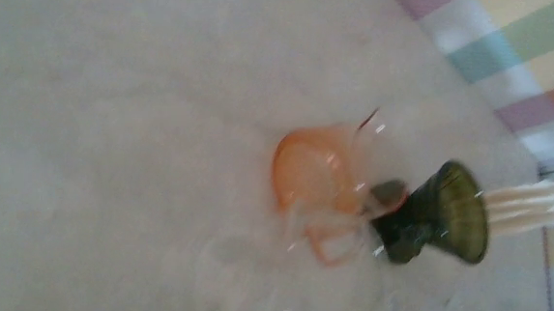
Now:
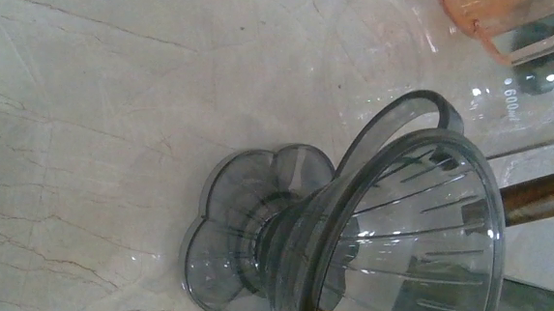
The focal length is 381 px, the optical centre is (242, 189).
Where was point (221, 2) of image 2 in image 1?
[107, 263]
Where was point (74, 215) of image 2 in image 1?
out of view
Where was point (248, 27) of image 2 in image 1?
[128, 274]
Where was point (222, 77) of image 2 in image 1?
out of view
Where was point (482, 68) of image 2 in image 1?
[337, 252]
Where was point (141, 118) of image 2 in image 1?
out of view
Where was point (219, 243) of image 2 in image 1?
out of view
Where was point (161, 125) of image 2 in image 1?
out of view
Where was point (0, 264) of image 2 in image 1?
out of view
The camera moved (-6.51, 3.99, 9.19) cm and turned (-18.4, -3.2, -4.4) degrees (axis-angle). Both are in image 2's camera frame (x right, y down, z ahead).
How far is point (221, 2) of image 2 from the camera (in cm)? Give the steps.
Match in image 1: (107, 263)
Lens distortion: small
Corrected for the turn = (107, 263) rotated by (18.4, 3.2, 4.4) degrees = (131, 130)
Disparity in y = 130 - 2 = 128 px
Pixels from centre = 130 - 189 = -59 px
Depth = (focal length · move down - pixels from centre · move ahead) / disparity = (381 · 3.99 - (-59) · 9.19) / 128 = (1520.19 - (-542.21)) / 128 = 2062.4 / 128 = 16.1 cm
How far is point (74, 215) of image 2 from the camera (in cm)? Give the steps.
Match in image 1: out of view, so can't triangulate
Depth ≈ 13.5 cm
